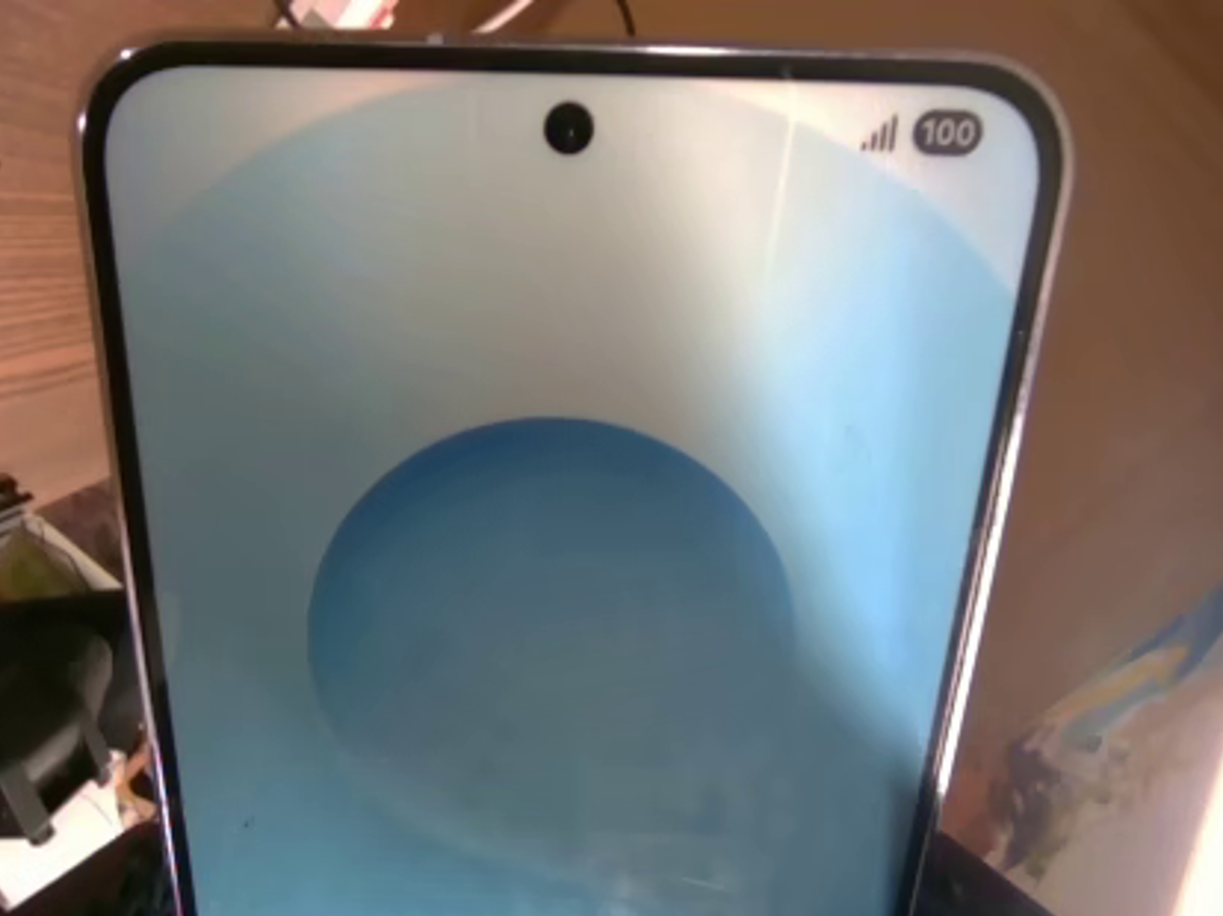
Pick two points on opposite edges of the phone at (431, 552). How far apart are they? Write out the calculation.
True size ≈ 7.2 cm
Opposite edges: (128, 552), (991, 552)
Apparent size = 991 − 128 = 863 px
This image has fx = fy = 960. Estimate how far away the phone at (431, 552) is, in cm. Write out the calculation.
Depth = focal length × true size ÷ apparent size = 960 × 7.2 ÷ 863 = 8.0 cm
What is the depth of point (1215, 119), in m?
0.737
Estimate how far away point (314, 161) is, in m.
0.070
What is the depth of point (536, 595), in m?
0.081
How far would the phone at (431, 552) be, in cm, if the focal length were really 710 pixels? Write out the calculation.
Depth = focal length × true size ÷ apparent size = 710 × 7.2 ÷ 863 = 5.9 cm
